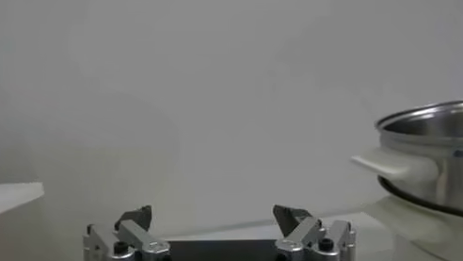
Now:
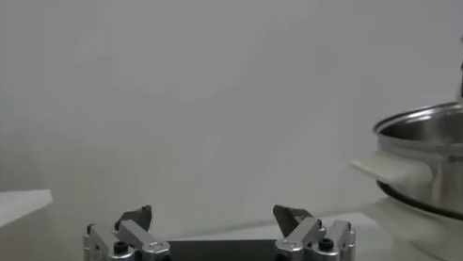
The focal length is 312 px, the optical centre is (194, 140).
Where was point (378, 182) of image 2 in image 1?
[380, 178]
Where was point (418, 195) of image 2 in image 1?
[421, 192]
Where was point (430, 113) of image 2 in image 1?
[432, 112]
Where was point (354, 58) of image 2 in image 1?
[355, 57]
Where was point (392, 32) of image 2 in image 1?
[394, 31]
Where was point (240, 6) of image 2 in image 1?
[241, 1]
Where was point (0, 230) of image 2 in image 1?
out of view
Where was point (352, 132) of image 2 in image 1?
[352, 131]
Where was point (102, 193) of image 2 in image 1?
[96, 189]
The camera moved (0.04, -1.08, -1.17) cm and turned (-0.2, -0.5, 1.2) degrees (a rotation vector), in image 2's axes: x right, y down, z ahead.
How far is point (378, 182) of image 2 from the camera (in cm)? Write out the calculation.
Same point in image 1: (380, 178)
Lens distortion: small
With the camera's turn undone = (380, 178) rotated by (0.2, 0.5, -1.2) degrees = (384, 173)
Shift in y = 173 − 182 = -9 px, too small to triangulate
Depth by eye ≈ 39.0 cm
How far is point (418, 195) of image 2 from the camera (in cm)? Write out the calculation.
Same point in image 1: (421, 192)
Lens distortion: small
With the camera's turn undone = (421, 192) rotated by (0.2, 0.5, -1.2) degrees = (426, 186)
Shift in y = 186 − 195 = -9 px, too small to triangulate
Depth by eye ≈ 32.4 cm
